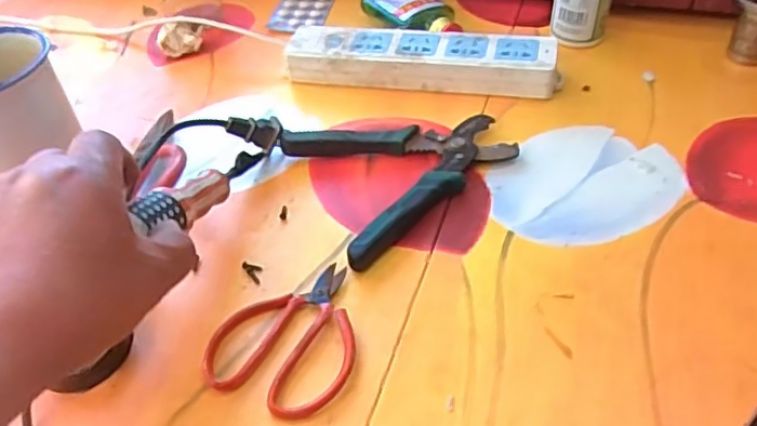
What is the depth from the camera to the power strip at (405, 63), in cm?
55.6
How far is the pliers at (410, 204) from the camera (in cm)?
47.1
